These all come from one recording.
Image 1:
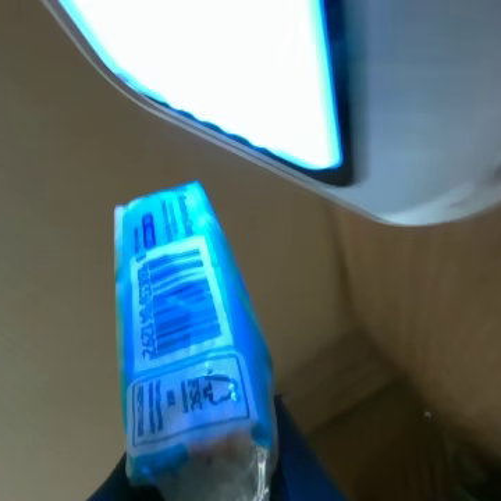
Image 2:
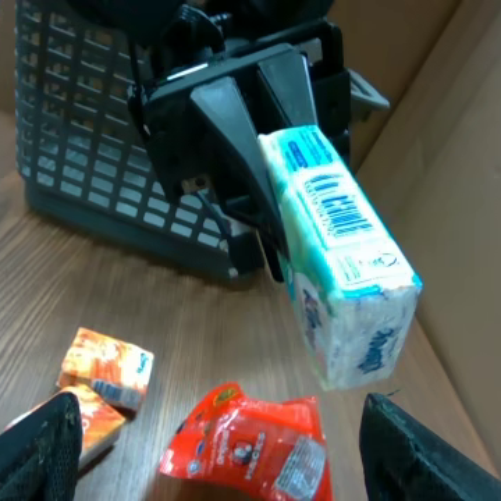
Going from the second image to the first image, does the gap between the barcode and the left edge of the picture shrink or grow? Shrink.
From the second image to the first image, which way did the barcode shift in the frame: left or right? Left.
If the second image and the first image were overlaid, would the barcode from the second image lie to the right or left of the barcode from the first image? Right.
